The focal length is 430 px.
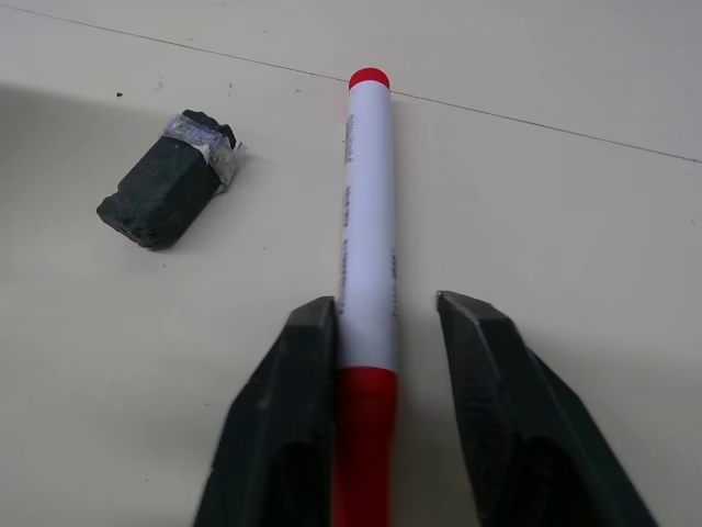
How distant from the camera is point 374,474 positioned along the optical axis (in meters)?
0.082

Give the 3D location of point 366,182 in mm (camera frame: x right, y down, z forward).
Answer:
(7, -23, 122)

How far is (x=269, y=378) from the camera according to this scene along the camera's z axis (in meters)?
0.069

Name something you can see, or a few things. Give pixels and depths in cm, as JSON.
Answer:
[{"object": "small black stub", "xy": [166, 192], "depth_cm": 11.7}, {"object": "red marker", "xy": [368, 220], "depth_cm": 11.5}]

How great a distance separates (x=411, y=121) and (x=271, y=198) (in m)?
0.061

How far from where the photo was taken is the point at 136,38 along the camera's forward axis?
175 mm

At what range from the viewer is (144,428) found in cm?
10.0

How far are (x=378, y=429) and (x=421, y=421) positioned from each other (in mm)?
20

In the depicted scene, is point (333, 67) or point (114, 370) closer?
point (114, 370)

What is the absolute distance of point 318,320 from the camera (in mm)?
82

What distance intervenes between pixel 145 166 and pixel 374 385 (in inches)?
3.42

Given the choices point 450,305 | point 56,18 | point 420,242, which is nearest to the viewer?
point 450,305

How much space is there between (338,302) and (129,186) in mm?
65

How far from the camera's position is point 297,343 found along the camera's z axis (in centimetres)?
7.4

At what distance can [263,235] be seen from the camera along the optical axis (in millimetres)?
130

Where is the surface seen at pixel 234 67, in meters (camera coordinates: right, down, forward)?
(-0.043, -0.078, 0.170)

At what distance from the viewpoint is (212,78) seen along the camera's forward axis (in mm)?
166

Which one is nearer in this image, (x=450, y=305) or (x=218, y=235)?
(x=450, y=305)
